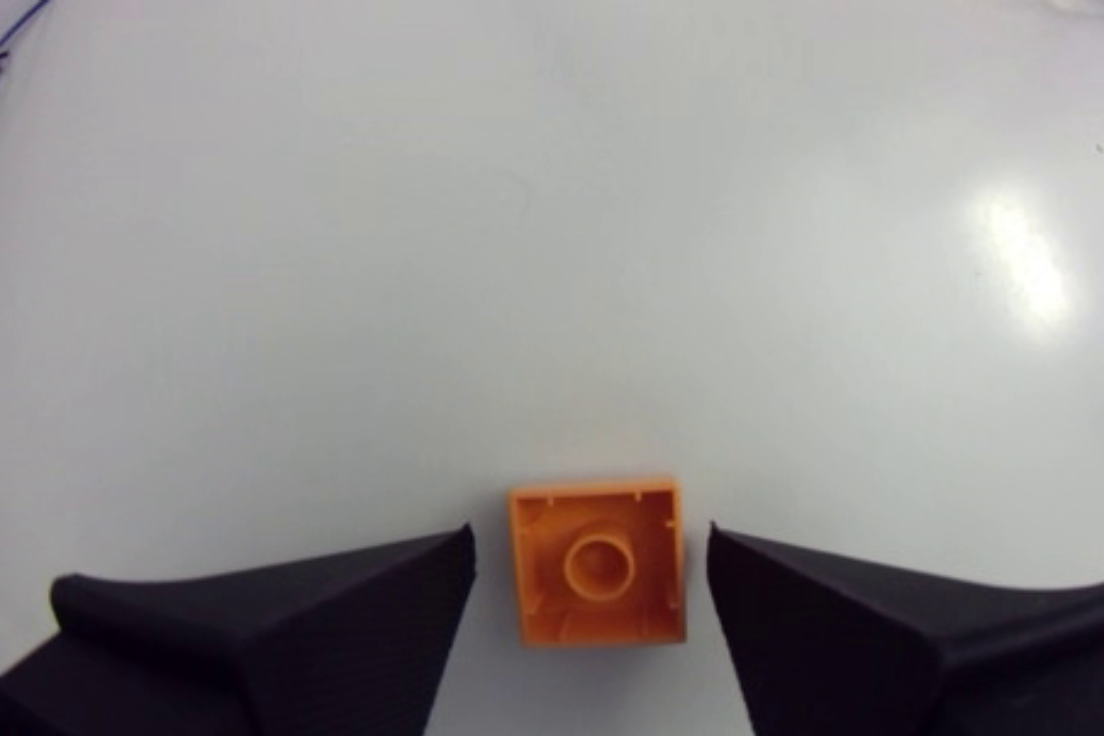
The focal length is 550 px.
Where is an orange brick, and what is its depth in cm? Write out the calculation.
Pixel: (593, 527)
Edges: (515, 568), (681, 559)
Apparent size = √((681 - 515)² + (568 - 559)²) = 166 px
Physical size ≈ 3.4 cm
Depth = focal length · physical size / apparent size = 550 · 3.4 / 166 = 11.3 cm
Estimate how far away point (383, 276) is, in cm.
12.9
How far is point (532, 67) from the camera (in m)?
0.13
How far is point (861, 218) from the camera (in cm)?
11.8
